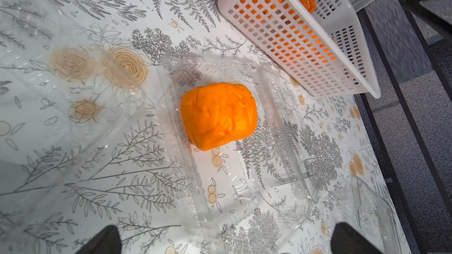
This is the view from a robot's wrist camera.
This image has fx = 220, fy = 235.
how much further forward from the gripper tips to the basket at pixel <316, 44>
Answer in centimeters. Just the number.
26.7
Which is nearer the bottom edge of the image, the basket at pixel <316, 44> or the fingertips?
the fingertips
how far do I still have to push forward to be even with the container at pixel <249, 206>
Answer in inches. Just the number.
4.4
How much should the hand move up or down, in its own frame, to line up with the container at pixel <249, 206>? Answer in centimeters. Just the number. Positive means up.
-11.6
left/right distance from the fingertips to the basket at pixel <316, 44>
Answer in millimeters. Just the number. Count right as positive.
138
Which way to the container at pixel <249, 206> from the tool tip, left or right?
right
